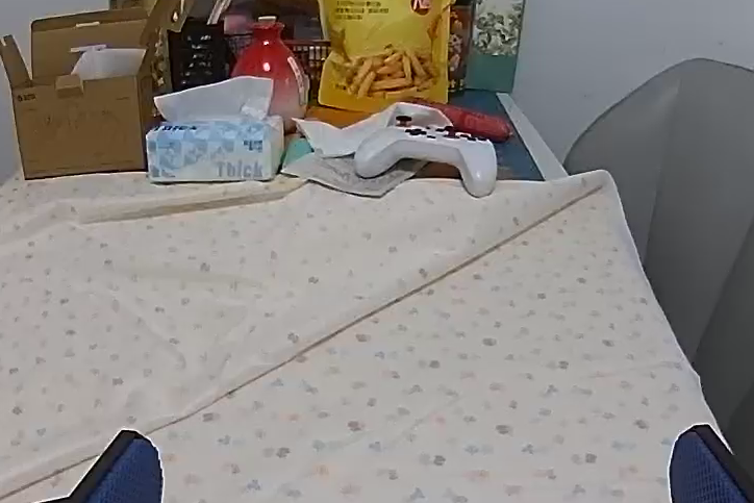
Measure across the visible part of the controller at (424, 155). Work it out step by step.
Actual size ~ 14.9 cm
Edge pixels: (360, 145), (496, 168)
Size in the image = sqrt((496 - 360)**2 + (168 - 145)**2) = 138 px
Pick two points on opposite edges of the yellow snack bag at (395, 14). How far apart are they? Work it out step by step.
Actual size ~ 17.8 cm
Edge pixels: (323, 12), (448, 17)
Size in the image = sqrt((448 - 323)**2 + (17 - 12)**2) = 125 px
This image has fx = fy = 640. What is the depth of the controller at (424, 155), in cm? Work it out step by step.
Distance from the camera = focal length * actual size / size in the image = 640 * 14.9 / 138 = 69.1 cm
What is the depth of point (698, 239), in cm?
72.3
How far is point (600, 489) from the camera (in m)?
0.335
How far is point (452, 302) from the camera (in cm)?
49.3
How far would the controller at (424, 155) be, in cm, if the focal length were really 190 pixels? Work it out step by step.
Distance from the camera = focal length * actual size / size in the image = 190 * 14.9 / 138 = 20.5 cm
